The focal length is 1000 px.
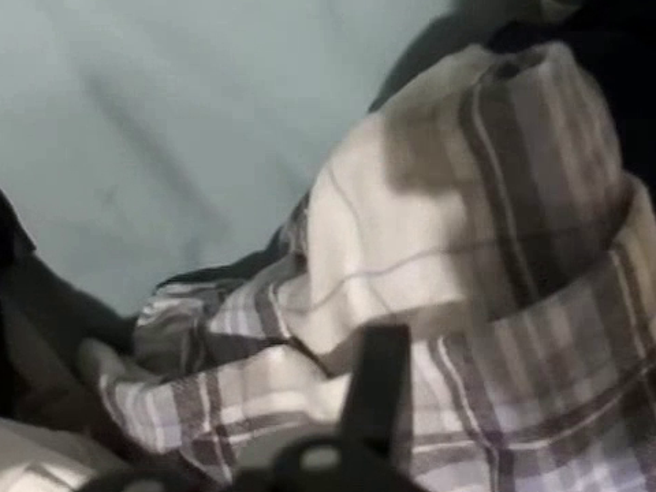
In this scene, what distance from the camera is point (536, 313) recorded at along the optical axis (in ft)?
0.767

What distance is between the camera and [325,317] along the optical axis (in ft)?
0.922

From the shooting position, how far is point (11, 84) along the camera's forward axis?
1.204 ft

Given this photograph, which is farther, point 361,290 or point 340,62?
point 340,62

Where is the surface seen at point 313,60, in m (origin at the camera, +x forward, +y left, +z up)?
(0.356, 0.004, 0.064)

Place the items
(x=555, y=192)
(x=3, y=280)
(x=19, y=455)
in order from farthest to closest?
(x=3, y=280) → (x=19, y=455) → (x=555, y=192)

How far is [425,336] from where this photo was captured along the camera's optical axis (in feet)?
0.846

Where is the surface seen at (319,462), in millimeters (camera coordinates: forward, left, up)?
(115, 1, -25)

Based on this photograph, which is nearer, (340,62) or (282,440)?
(282,440)

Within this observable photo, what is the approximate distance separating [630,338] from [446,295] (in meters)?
0.048

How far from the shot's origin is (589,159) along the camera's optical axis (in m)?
0.241

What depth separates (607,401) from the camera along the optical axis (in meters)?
0.240

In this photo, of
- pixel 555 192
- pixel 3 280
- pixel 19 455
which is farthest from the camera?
pixel 3 280

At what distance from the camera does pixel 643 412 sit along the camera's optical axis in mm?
243

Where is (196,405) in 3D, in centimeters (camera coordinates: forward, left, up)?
(30.0, 3.7, -4.6)

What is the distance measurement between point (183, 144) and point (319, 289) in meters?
0.111

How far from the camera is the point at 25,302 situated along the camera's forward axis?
38.8cm

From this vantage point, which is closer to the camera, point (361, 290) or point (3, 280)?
point (361, 290)

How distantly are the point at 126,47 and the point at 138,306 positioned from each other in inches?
3.73

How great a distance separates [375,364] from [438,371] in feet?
0.342

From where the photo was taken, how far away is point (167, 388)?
302 mm

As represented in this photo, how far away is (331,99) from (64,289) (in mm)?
120

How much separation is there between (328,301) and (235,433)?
0.164 ft
